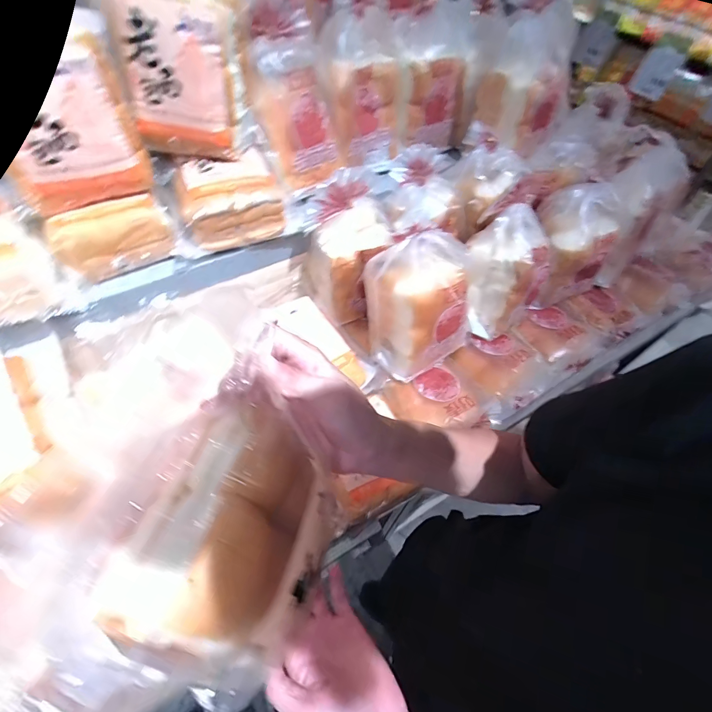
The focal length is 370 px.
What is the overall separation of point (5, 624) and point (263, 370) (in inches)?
19.45

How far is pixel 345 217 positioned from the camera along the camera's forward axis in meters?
0.568

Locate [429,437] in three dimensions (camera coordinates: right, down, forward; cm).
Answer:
(6.6, 7.4, 33.0)

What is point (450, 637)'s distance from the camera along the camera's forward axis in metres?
0.401

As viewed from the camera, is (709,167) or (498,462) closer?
(498,462)

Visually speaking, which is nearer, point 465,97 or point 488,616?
point 488,616

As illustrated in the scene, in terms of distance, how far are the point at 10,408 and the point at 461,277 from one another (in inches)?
20.88

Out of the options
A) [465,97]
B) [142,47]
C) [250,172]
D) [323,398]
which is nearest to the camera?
[323,398]

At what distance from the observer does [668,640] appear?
14.07 inches

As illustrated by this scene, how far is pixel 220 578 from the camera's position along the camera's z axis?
0.651 ft

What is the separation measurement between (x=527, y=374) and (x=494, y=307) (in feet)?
0.408

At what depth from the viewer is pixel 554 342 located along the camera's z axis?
0.671 m

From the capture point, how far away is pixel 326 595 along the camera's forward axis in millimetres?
398

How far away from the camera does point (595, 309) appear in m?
0.744

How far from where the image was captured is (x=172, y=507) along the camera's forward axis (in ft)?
0.752

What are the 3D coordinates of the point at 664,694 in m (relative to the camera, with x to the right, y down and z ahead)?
(0.286, 0.313, 0.339)

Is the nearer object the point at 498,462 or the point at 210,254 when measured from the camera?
the point at 498,462

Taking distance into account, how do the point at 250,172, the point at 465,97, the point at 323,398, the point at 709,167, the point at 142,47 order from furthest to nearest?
1. the point at 709,167
2. the point at 465,97
3. the point at 250,172
4. the point at 142,47
5. the point at 323,398

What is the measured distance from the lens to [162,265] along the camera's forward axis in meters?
0.542

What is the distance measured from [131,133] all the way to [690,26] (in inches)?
73.49

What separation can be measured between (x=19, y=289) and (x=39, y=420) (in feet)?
0.589

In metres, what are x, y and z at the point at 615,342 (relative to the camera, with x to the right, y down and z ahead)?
(0.519, -0.027, 0.730)

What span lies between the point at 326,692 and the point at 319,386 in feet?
0.894
